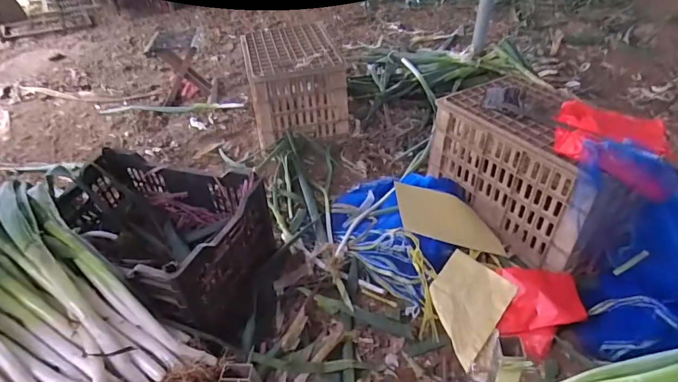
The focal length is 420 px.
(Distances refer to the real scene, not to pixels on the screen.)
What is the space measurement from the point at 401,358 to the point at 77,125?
159.2 cm

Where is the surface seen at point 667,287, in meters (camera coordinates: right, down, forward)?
(0.654, 0.192, 0.836)

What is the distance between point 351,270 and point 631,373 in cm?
67.0

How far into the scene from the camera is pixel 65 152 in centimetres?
157.9

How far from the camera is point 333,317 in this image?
0.98m

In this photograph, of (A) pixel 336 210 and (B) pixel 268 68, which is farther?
(B) pixel 268 68

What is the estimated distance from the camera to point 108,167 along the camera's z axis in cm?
106.3

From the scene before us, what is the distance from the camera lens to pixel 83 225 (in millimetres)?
1030

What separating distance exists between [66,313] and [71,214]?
1.130 feet

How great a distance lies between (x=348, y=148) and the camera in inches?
58.57

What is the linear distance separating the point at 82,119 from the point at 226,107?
1.993 ft

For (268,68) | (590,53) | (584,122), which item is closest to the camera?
(584,122)

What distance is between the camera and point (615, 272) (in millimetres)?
911

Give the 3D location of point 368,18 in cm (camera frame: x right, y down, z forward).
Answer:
(18.2, -108.4, 263.9)

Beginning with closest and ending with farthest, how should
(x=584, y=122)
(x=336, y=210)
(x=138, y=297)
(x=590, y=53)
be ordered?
(x=138, y=297) → (x=584, y=122) → (x=336, y=210) → (x=590, y=53)

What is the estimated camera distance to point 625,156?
88.4cm

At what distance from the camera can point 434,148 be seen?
3.975ft

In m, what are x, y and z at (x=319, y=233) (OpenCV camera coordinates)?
(-0.054, 0.117, 1.168)

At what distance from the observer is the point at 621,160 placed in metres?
0.88

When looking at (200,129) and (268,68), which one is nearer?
(268,68)

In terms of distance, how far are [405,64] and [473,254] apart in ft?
3.76

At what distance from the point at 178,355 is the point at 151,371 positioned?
2.00 inches

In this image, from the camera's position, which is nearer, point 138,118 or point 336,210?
point 336,210
